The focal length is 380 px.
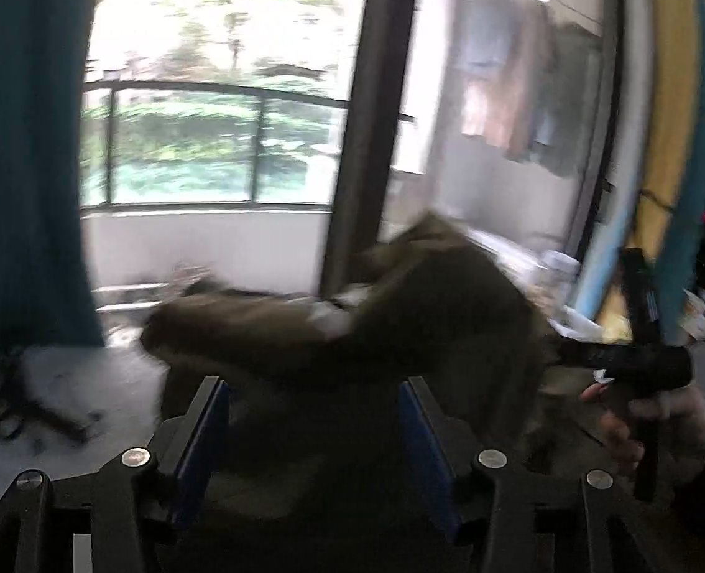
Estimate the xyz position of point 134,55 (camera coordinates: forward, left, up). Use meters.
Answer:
(1.256, 0.928, 1.024)

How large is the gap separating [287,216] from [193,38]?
101.2cm

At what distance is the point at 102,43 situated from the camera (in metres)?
1.142

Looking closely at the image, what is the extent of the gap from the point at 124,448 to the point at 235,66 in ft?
5.865

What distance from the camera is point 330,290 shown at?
61.7 cm

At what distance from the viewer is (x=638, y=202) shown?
85.8 centimetres

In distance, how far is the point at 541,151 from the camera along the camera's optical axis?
165.6 cm

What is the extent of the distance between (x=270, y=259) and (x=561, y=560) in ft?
6.348

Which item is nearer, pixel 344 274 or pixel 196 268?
pixel 344 274

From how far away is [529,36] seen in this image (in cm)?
114.2

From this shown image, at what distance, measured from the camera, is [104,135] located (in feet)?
4.322

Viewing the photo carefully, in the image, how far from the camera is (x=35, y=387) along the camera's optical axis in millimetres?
264

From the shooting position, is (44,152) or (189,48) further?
(189,48)

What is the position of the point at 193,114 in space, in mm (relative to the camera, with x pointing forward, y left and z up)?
(1512, 710, 790)

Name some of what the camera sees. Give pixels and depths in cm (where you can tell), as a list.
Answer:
- dark post (368, 94): 49.2 cm
- jacket (381, 325)
- teal curtain (8, 125): 19.6 cm

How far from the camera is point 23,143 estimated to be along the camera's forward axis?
0.211 m

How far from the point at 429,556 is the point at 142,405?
27.0 centimetres

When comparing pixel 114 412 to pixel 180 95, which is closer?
pixel 114 412
